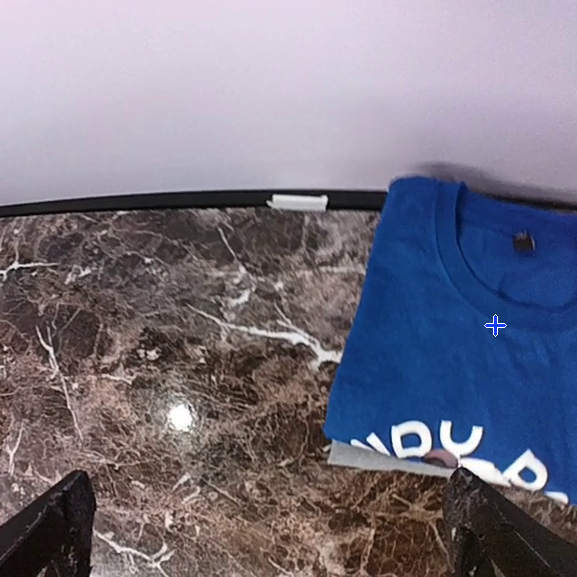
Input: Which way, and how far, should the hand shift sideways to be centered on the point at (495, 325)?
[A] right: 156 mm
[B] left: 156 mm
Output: [A] right: 156 mm
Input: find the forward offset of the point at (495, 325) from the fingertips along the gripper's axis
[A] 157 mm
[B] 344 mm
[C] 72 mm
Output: [A] 157 mm
